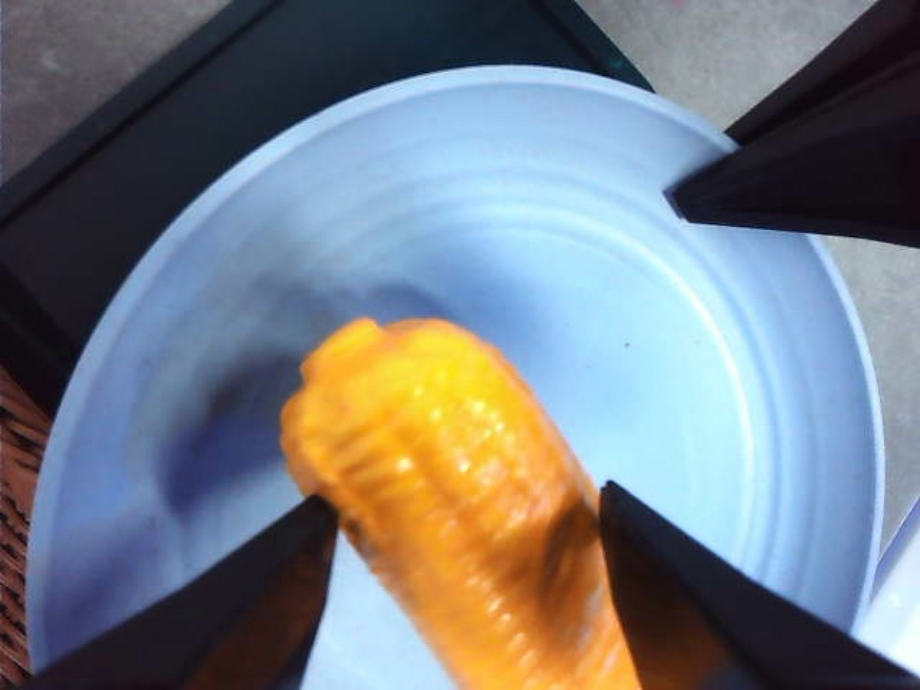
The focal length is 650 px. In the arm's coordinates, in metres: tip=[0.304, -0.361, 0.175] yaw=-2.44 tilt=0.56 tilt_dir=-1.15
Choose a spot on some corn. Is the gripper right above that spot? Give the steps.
Corn: pixel (447, 490)
Where the gripper would land: (476, 502)
Offset right in the picture ≈ -0.007 m
Offset up in the picture ≈ 0.003 m
Picture right, in the arm's axes = (cos(yaw), sin(yaw)) = (cos(-2.44), sin(-2.44)) = (-0.764, -0.645)
Picture up, in the arm's axes = (-sin(yaw), cos(yaw)) = (0.645, -0.764)
Move = offset right * picture right + offset up * picture up = -0.007 * (-0.764, -0.645) + 0.003 * (0.645, -0.764) = (0.007, 0.002) m
Goal = tip + move = (0.304, -0.361) + (0.007, 0.002) = (0.311, -0.359) m
Distance to move = sqrt(0.007^2 + 0.002^2) = 0.007 m
Lined up (within 0.02 m)? 0.007 < 0.02, so yes
